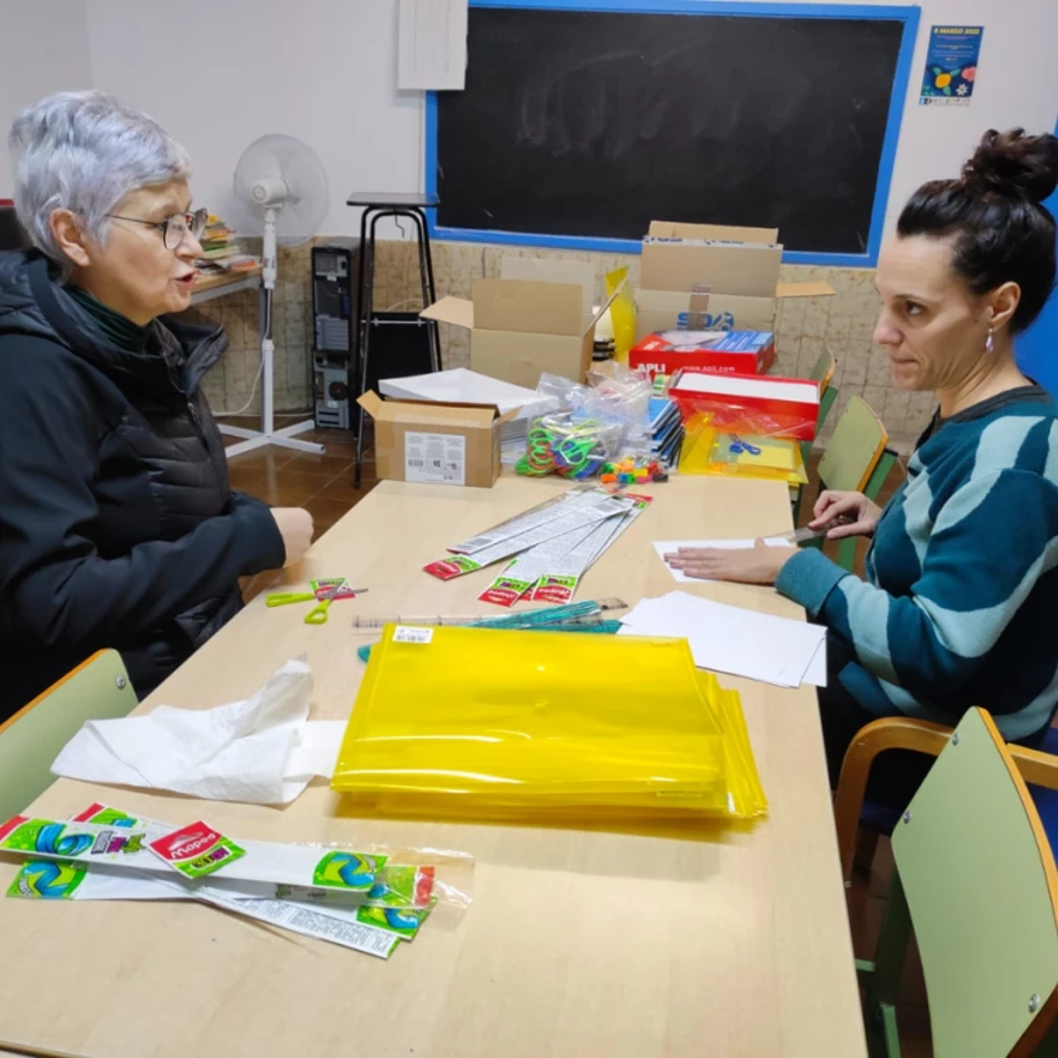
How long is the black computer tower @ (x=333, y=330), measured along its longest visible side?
~0.50 m

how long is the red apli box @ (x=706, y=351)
~0.26 m

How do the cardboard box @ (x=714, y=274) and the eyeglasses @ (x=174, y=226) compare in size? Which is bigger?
The cardboard box

